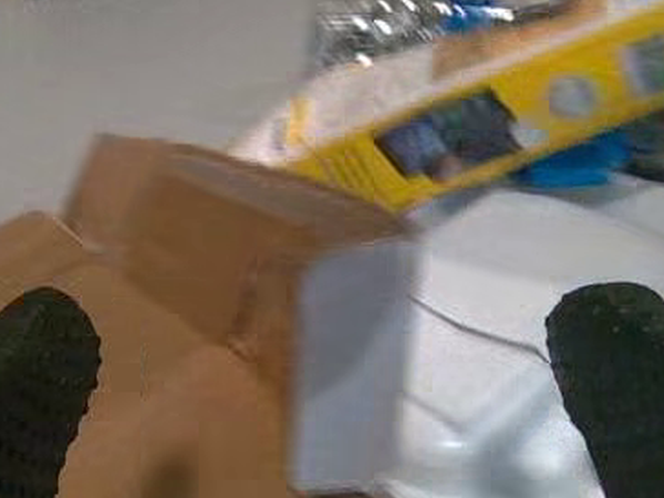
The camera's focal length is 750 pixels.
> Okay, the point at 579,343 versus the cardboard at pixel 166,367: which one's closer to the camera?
the point at 579,343
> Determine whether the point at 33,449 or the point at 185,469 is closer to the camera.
the point at 33,449
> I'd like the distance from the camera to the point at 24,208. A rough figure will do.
33 cm
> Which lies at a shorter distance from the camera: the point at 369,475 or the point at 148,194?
the point at 369,475
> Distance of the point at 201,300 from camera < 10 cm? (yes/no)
no
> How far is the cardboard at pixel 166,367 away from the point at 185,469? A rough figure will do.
3 cm
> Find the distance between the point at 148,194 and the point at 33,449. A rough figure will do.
18 cm
